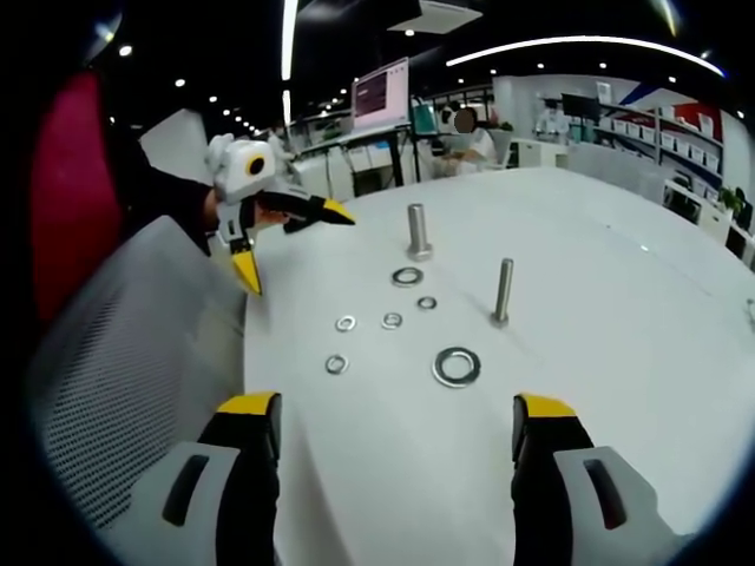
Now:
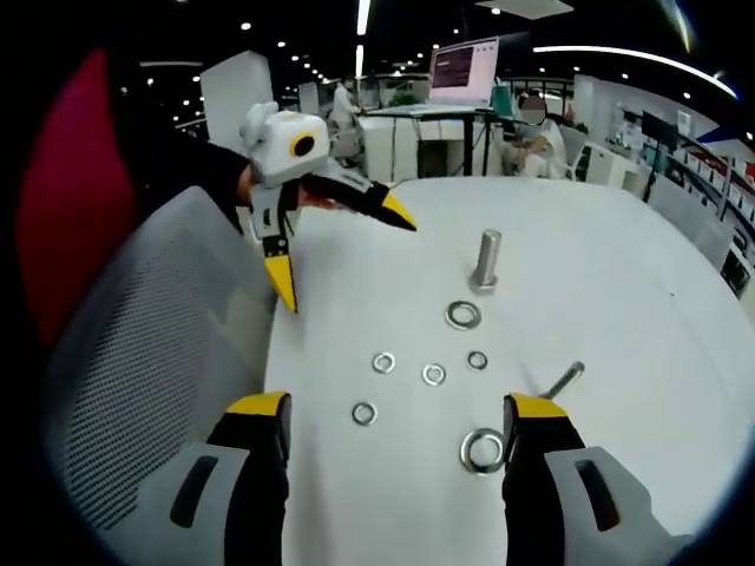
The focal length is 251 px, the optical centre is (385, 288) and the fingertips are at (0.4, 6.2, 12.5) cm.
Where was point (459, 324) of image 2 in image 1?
[405, 283]
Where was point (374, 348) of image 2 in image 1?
[335, 315]
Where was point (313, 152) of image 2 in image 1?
[264, 171]
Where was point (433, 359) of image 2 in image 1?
[388, 310]
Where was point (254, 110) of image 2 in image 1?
[214, 141]
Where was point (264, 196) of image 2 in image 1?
[228, 210]
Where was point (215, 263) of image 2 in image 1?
[186, 284]
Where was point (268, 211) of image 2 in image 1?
[232, 222]
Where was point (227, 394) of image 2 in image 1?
[207, 401]
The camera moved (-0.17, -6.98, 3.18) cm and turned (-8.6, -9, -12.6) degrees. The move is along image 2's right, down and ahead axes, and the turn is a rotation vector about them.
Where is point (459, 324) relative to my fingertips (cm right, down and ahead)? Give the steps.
In image 1: (405, 283)
Lens distortion: small
Without the rotation = (405, 283) rotated by (8.6, 9, 12.6) degrees = (451, 254)
Shift in y = 254 - 324 = -70 px
Pixels from centre = 254 - 288 = -34 px
Depth = (focal length * move down - pixels from centre * move ahead) / shift = (251 * (-6.98) - (-34) * 3.18) / (-70) = (-1751.98 - (-108.12)) / (-70) = -1643.86 / (-70) = 23.5 cm
Right of the camera ~ 7.2 cm
Down from the camera ~ 3.5 cm
Offset = (right, down, depth) - fingertips = (7.2, 3.5, 23.5) - (0.4, 6.2, 12.5) = (6.8, -2.7, 11.0) cm
Between the fingers? no
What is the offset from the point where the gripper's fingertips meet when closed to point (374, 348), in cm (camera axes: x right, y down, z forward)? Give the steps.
In image 1: (335, 315)
Lens distortion: small
Without the rotation = (335, 315) rotated by (8.6, 9, 12.6) degrees = (374, 270)
Shift in y = 270 - 348 = -78 px
Pixels from centre = 270 - 288 = -18 px
Depth = (focal length * move down - pixels from centre * move ahead) / shift = (251 * (-6.98) - (-18) * 3.18) / (-78) = (-1751.98 - (-57.24)) / (-78) = -1694.74 / (-78) = 21.7 cm
Right of the camera = (x - centre x) * depth / focal length = (374 - 385) * 21.7 / 251 = -1.0 cm
Down from the camera = (y - centre y) * depth / focal length = (348 - 288) * 21.7 / 251 = 5.2 cm
Offset = (right, down, depth) - fingertips = (-1.0, 5.2, 21.7) - (0.4, 6.2, 12.5) = (-1.4, -1.0, 9.2) cm
Between the fingers? no
